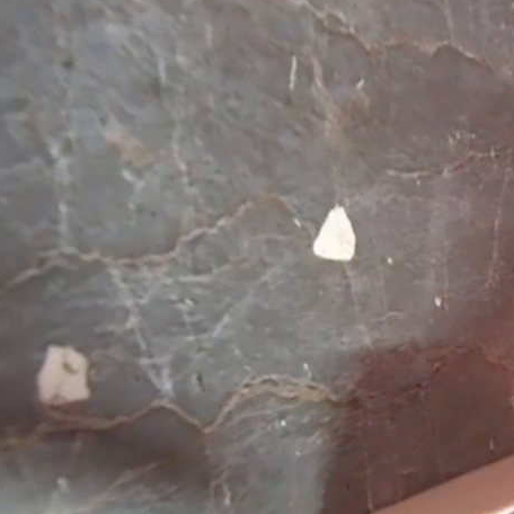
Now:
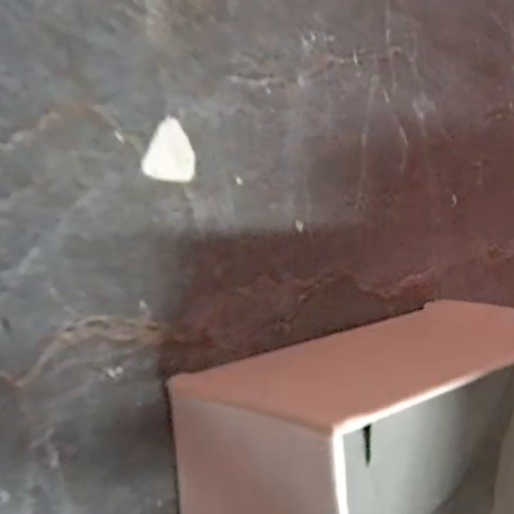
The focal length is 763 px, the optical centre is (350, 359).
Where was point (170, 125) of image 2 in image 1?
[337, 212]
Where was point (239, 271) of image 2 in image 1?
[385, 340]
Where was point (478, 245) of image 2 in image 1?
out of view
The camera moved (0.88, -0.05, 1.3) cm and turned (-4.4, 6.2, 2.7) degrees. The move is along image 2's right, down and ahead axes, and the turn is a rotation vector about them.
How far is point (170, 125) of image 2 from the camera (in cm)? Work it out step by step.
Same point in image 1: (337, 212)
Lens distortion: small, but non-square pixels can throw off triangulation
Estimated depth ≈ 10.7 cm
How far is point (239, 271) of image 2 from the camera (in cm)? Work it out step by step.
Same point in image 1: (385, 340)
Lens distortion: small, but non-square pixels can throw off triangulation
Estimated depth ≈ 12.0 cm
